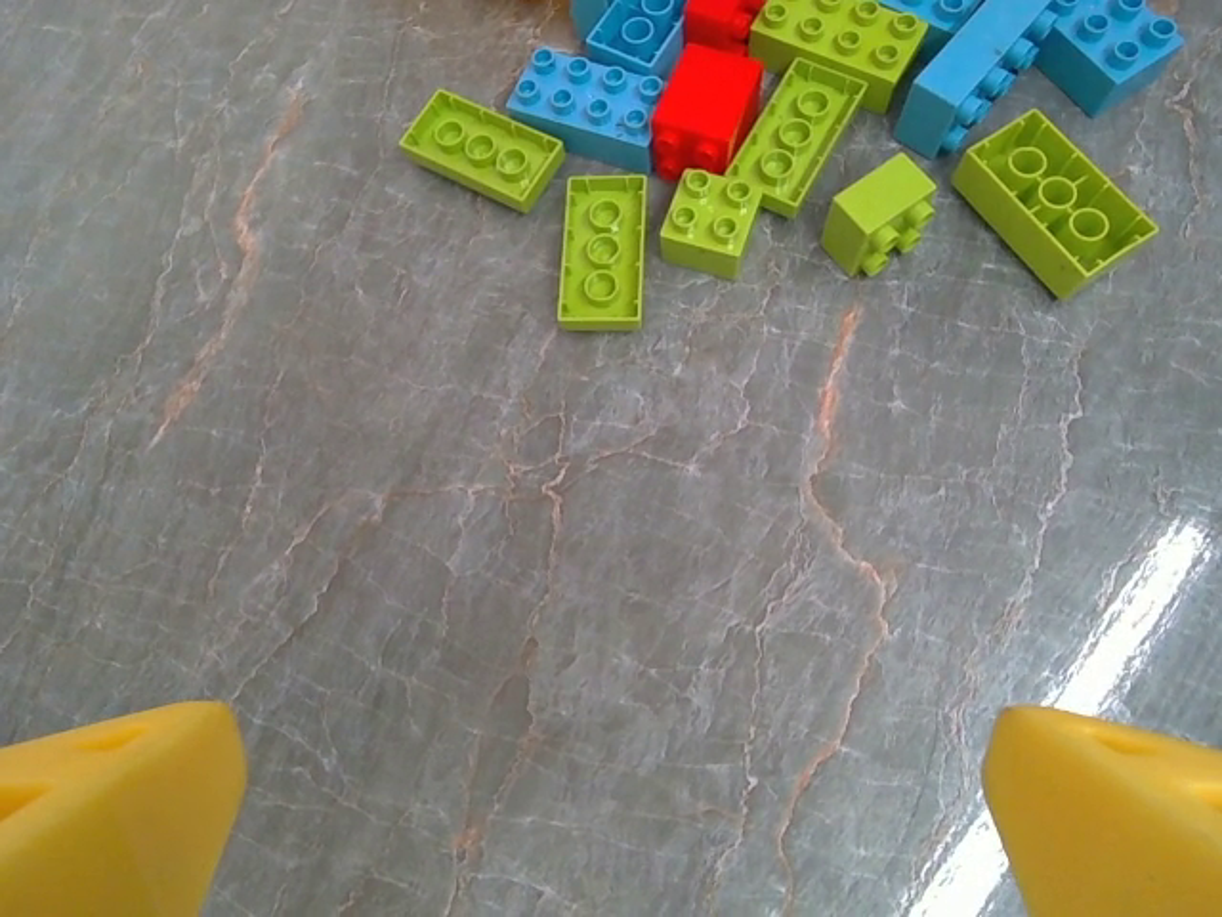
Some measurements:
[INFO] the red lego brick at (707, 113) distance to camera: 282mm
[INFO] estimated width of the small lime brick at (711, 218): 31mm
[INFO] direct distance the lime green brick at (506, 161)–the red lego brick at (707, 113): 85mm
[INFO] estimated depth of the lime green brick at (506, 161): 312mm
